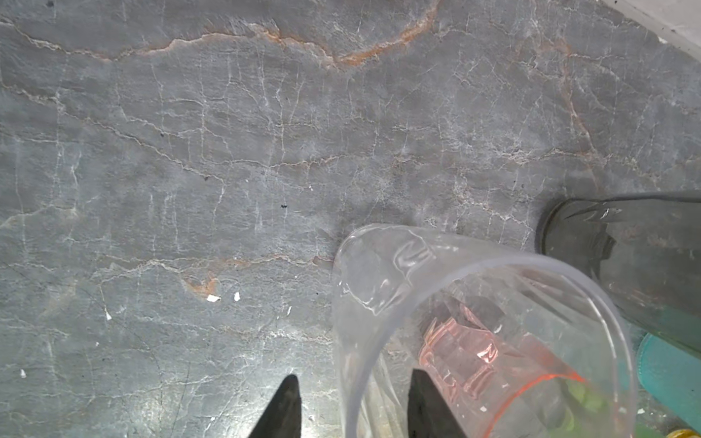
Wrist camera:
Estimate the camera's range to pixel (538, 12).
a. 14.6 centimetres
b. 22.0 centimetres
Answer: b
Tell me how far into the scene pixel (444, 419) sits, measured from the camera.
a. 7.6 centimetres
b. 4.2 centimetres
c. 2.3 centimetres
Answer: a
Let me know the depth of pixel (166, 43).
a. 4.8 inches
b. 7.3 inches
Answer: b
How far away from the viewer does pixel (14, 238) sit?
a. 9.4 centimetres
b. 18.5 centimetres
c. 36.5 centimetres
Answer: b
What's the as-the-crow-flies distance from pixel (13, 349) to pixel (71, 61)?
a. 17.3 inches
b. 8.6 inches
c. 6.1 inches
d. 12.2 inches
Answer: c
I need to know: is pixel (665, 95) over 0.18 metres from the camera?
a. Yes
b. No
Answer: a
